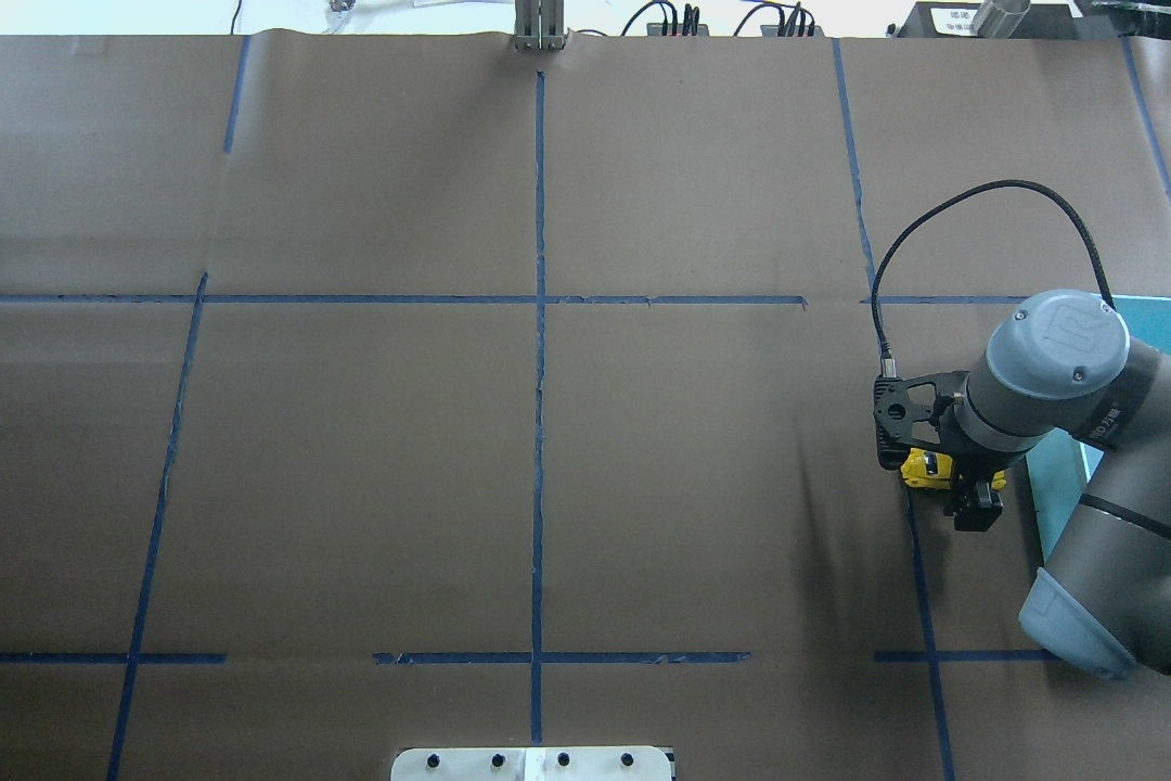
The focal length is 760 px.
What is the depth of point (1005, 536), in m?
0.802
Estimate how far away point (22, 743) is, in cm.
72.2
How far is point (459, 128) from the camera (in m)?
0.982
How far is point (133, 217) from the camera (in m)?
0.934
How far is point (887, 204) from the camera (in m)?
0.945
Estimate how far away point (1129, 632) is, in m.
0.499
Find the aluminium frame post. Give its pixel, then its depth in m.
(540, 24), 0.991 m
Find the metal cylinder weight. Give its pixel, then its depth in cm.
(992, 18), 108.0 cm
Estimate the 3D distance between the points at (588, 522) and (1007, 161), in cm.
72.1
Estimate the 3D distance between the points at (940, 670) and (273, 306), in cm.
82.2
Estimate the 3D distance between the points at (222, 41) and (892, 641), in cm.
110.8
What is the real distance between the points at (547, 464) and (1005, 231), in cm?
63.9
